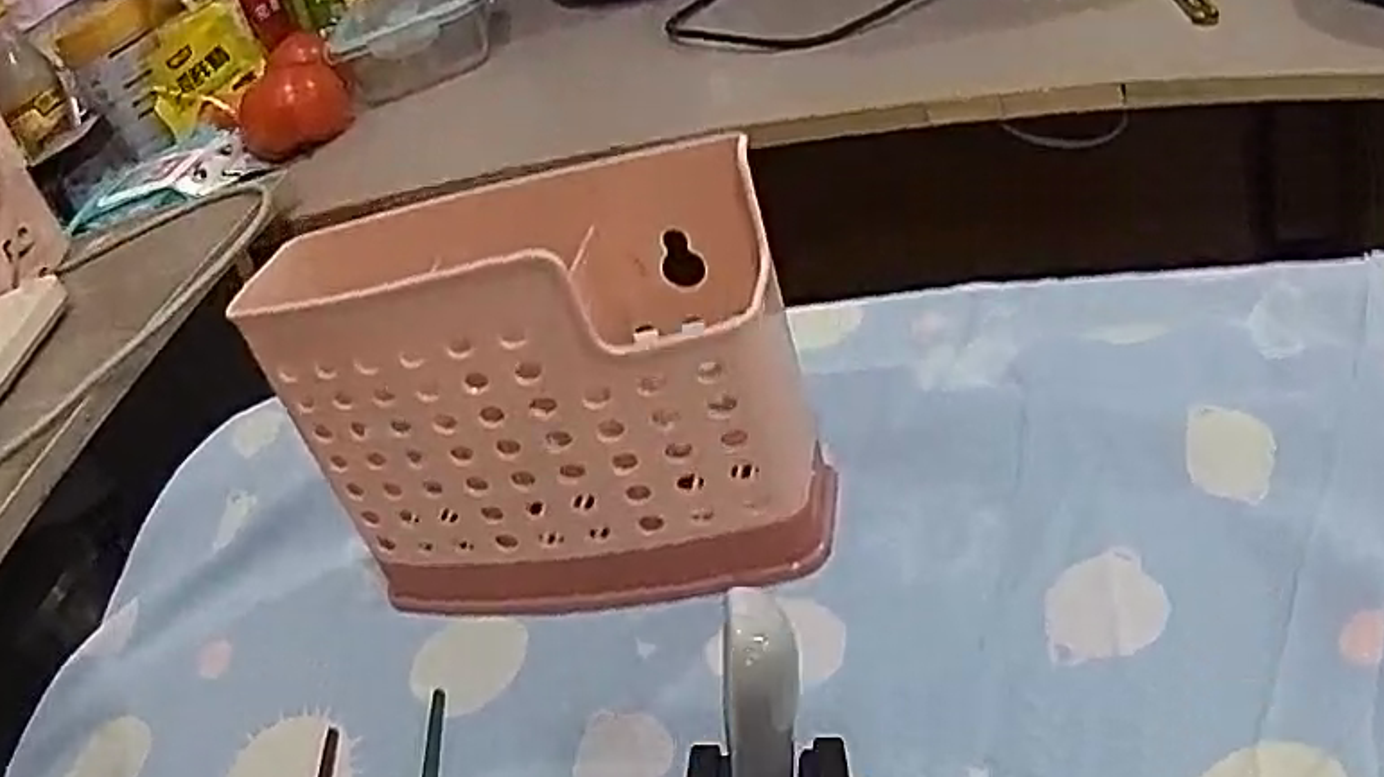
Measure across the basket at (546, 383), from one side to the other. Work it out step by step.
Physical size ≈ 16.0 cm
Edges: (477, 189), (588, 607)
Apparent size = sqrt((588 - 477)^2 + (607 - 189)^2) = 432 px
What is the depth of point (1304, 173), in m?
0.726
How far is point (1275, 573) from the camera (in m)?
0.339
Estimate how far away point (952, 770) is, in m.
0.323
